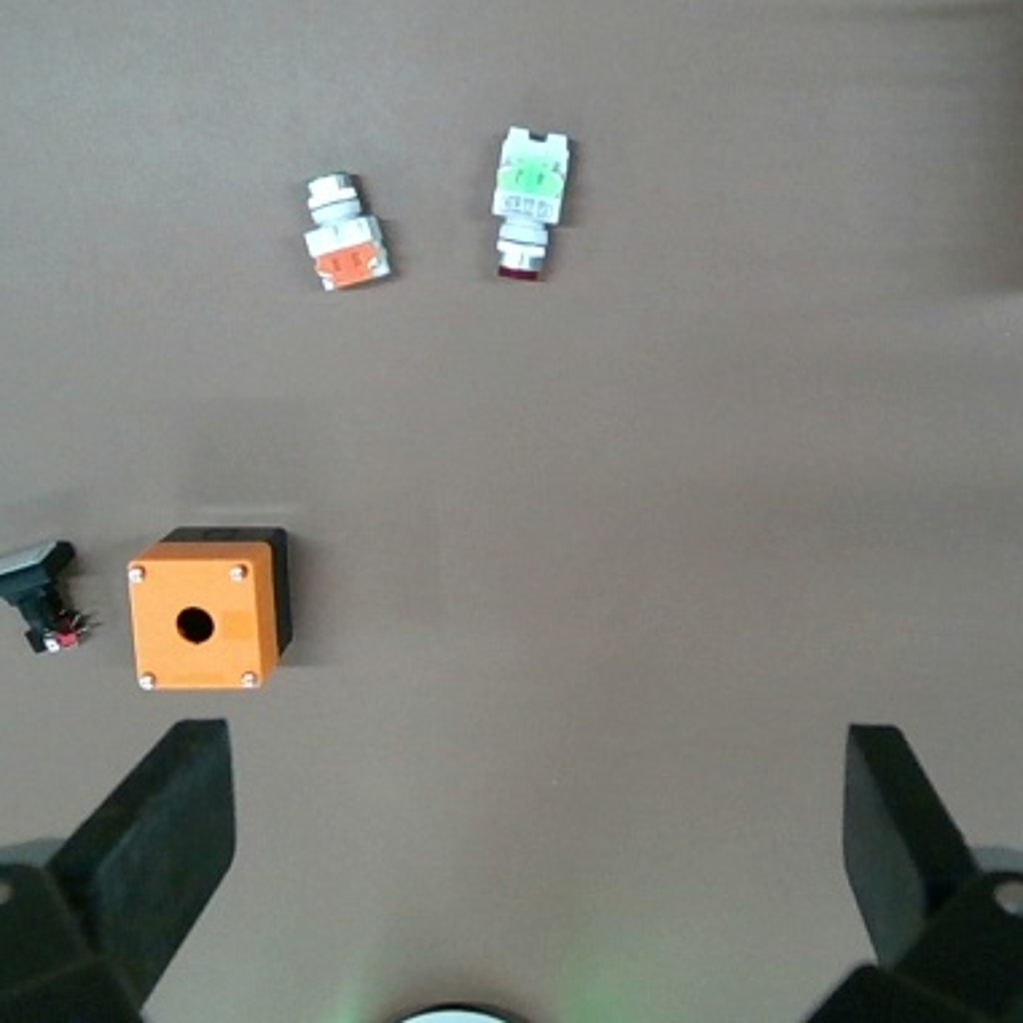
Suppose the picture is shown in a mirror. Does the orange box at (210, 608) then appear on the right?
Yes

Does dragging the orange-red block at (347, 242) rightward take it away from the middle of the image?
No

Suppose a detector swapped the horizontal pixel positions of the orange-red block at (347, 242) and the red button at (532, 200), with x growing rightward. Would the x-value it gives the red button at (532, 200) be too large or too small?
Too small

